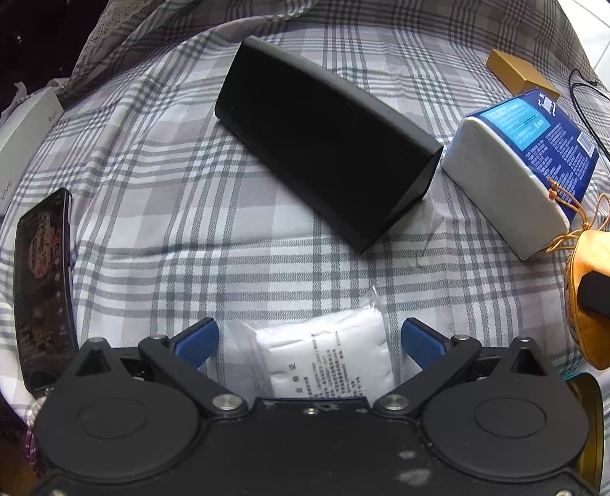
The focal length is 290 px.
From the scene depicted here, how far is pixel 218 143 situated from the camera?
0.679 feet

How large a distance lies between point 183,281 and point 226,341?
4.6 cm

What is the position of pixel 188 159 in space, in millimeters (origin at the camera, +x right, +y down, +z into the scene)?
(-97, -72, 201)

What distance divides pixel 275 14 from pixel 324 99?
30.1 cm

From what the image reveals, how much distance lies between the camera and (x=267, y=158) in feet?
0.621

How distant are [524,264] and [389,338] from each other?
125 mm

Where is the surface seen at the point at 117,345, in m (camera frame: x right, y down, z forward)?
(-0.125, 0.060, 0.145)

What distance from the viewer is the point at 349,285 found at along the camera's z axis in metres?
0.165

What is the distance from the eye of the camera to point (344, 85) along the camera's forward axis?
0.144 metres

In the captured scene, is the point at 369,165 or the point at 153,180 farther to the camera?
the point at 153,180

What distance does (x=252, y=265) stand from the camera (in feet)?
0.548

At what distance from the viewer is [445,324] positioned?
0.157m

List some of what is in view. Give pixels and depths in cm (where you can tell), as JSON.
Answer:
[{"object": "pouch", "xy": [587, 305]}, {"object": "phone", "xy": [42, 290]}, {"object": "white box", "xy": [27, 122]}, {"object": "black triangular case", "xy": [324, 145], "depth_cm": 15.9}, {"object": "tissue pack", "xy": [526, 168], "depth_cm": 13.4}, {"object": "white plastic-wrapped soft packet", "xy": [324, 355], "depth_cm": 12.1}]

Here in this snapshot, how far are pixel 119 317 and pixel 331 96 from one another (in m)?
0.190

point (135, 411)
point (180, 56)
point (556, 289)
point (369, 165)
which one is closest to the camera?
point (135, 411)

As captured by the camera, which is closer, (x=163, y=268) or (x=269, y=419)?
(x=269, y=419)

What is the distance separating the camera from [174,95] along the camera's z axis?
237mm

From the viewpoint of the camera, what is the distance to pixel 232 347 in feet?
0.496
